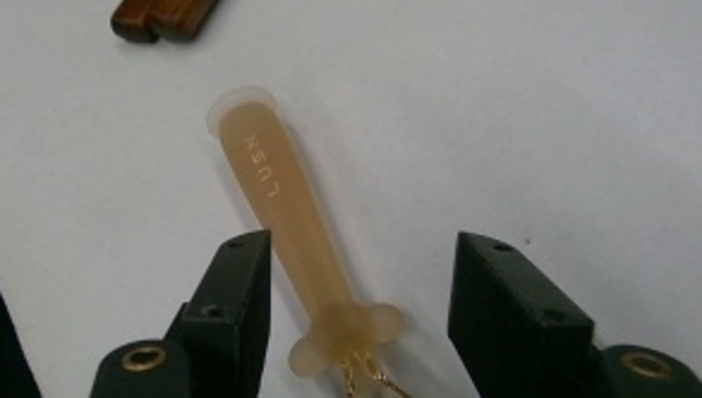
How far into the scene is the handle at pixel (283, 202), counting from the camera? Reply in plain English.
Looks like 14.1 centimeters.

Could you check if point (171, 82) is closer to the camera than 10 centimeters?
no

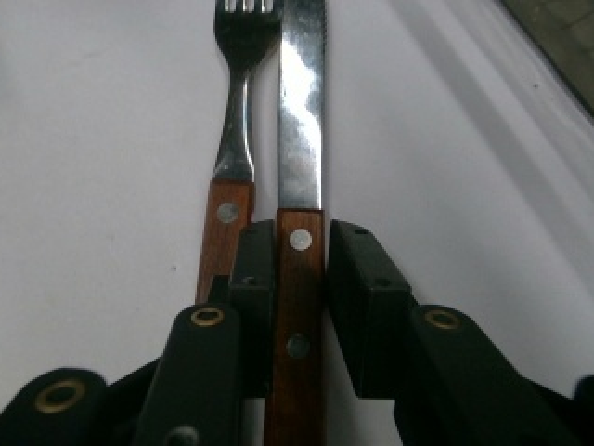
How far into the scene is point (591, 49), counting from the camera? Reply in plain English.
Looks like 11.9 centimeters.

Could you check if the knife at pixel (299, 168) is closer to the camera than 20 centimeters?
yes

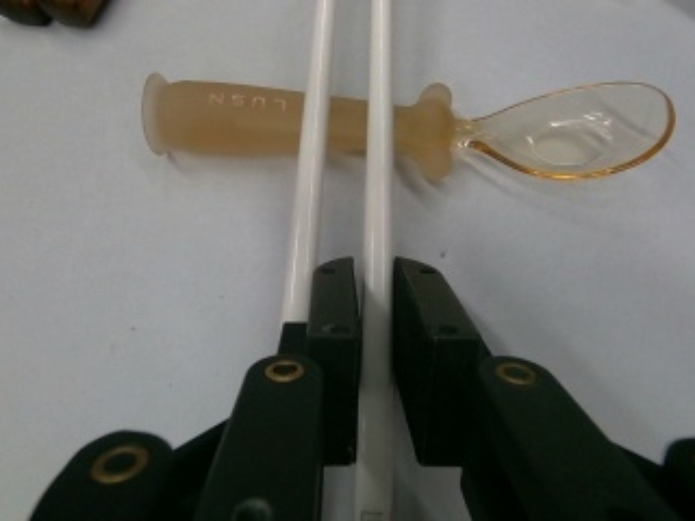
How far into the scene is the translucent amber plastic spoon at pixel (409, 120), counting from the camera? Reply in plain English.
Looks like 11.8 centimeters.

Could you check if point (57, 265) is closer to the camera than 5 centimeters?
no

